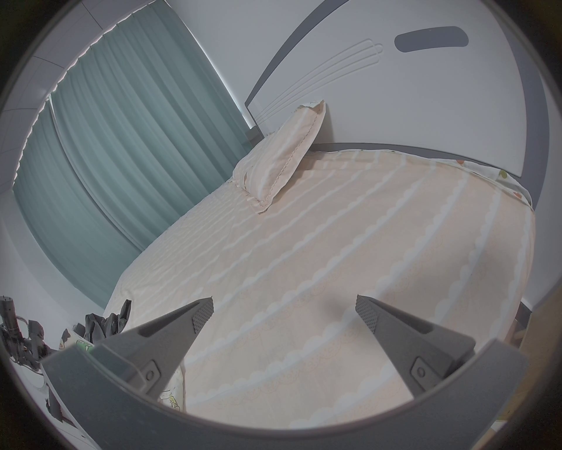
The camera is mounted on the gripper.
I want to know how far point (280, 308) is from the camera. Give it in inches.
8

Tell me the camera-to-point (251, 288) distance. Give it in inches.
10

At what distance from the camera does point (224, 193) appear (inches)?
34

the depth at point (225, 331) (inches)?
8

